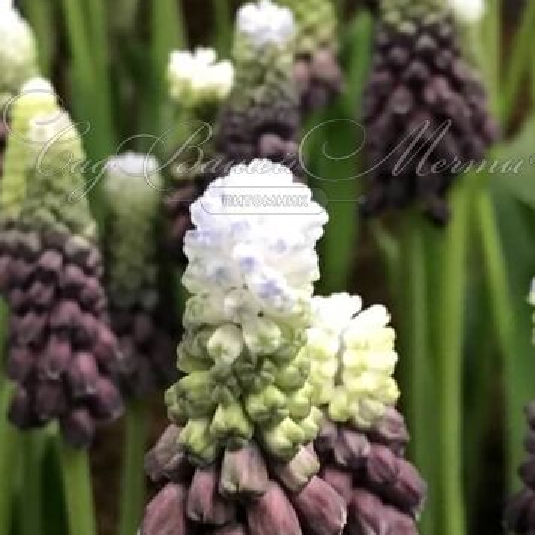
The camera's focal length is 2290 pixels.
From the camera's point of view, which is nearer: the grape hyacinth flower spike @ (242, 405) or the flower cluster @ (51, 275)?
grape hyacinth flower spike

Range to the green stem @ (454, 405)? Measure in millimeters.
447

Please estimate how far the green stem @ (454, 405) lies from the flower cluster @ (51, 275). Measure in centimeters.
10.0

